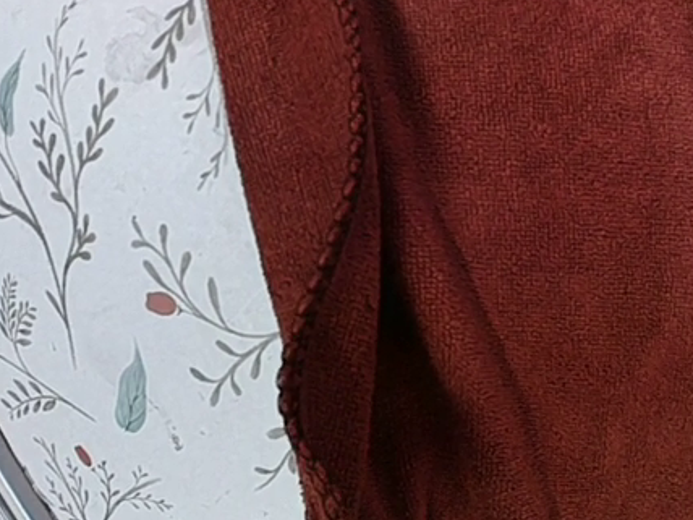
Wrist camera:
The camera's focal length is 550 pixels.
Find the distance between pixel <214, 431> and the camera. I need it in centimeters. 15 centimeters
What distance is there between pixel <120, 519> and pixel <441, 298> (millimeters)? 140 millimeters
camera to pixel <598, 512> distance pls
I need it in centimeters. 12 centimeters
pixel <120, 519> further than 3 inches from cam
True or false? True
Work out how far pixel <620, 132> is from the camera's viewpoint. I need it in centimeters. 11 centimeters
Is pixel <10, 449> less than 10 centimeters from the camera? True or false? False
